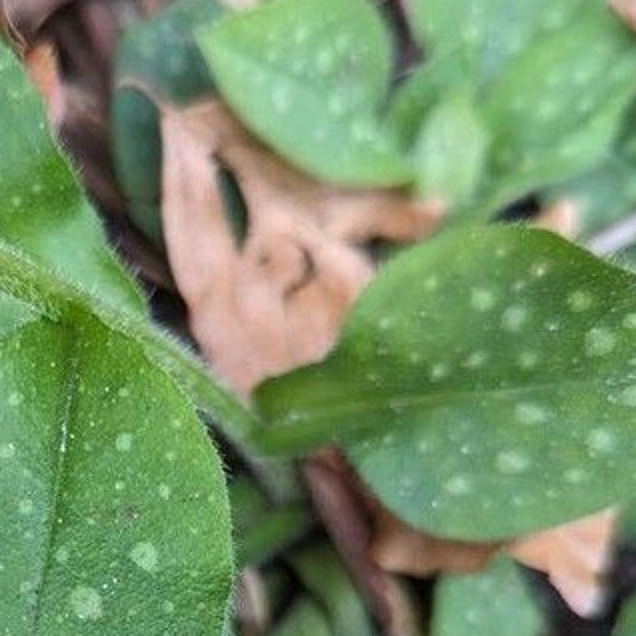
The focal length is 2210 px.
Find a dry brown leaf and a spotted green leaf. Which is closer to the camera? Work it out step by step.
Dry brown leaf: pixel (275, 253), depth ≈ 29.6 cm
Spotted green leaf: pixel (45, 579), depth ≈ 23.6 cm
Comparison: 23.6 < 29.6
Answer: spotted green leaf
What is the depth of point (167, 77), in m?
0.298
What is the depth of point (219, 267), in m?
0.296
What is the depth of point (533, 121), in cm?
30.0
